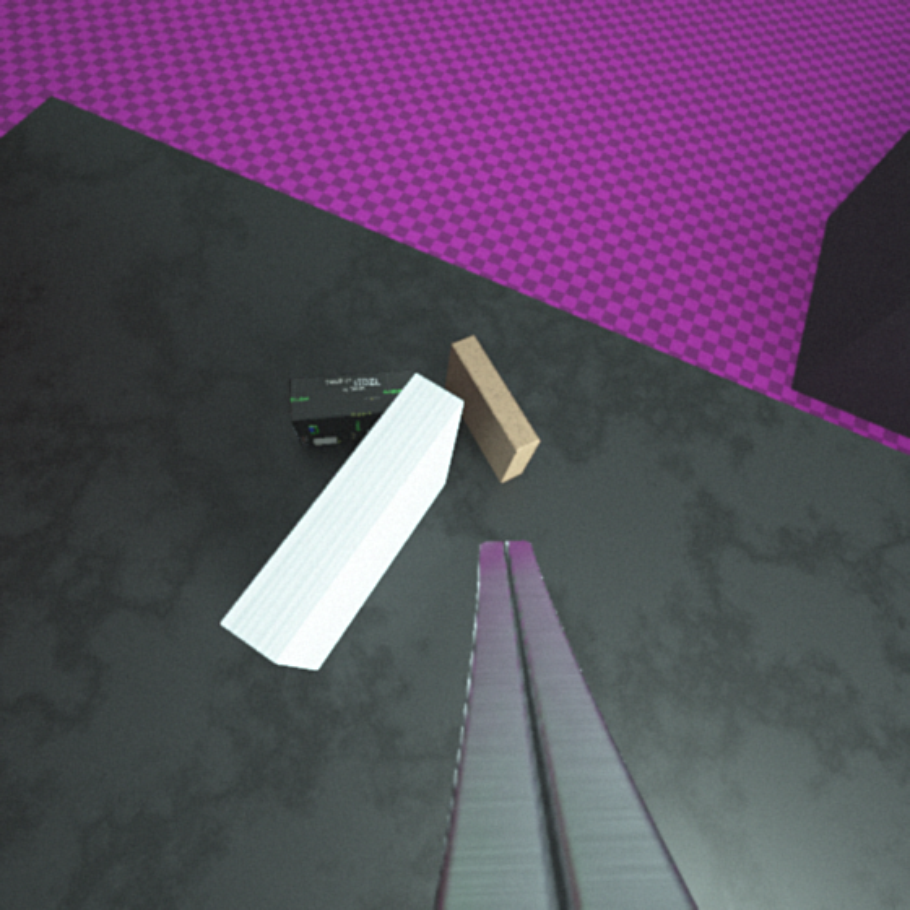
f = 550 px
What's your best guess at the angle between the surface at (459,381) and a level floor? approximately 90 deg
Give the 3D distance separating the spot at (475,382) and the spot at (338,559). approximately 5 in
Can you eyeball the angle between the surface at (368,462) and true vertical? approximately 90 deg
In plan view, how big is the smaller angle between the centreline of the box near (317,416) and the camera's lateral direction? approximately 8 deg
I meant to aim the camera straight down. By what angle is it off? approximately 23 deg
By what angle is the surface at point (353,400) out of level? approximately 0 deg
